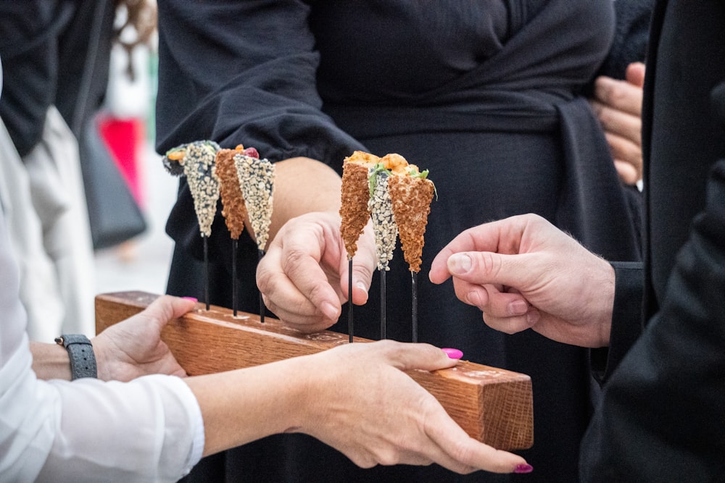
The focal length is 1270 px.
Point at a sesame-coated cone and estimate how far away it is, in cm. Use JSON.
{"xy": [382, 219], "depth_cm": 105.8}
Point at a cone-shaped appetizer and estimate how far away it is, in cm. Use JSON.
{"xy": [409, 206], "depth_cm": 103.4}
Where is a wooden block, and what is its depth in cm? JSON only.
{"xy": [273, 342], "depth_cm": 110.4}
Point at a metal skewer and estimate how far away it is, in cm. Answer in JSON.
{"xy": [349, 299], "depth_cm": 108.3}
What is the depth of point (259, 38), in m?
1.21
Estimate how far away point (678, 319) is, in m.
0.82
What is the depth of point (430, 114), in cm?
120.4
